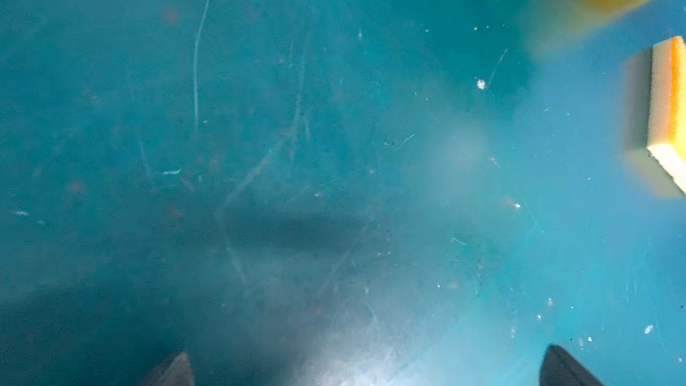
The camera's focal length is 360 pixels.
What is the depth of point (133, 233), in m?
0.10
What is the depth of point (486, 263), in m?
0.17
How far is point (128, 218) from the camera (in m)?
0.10
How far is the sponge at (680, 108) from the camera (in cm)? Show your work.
Actual size: about 12.4 cm
Opposite edges: (676, 37), (685, 193)
Size in the image = sqrt((685 - 676)^2 + (193 - 37)^2) = 156 px
Distance = focal length * actual size / size in the image = 360 * 12.4 / 156 = 28.6 cm
